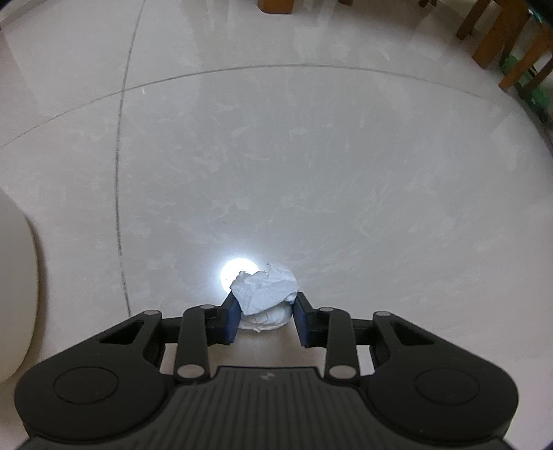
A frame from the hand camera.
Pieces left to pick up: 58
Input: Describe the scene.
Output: A black gripper reaches over a shiny, pale grey floor marked with dark curving lines, with a crumpled white item at its fingertips. A smooth white rounded object sits at the left edge, and brown wooden legs show along the top, mostly at the right.
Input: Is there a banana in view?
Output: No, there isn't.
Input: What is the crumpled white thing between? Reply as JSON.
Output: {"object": "crumpled white thing", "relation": "between", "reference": "black gripper fingers"}
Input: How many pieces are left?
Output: There are 58 pieces left to pick up.
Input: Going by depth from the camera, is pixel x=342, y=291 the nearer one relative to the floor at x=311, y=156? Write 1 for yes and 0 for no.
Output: 1
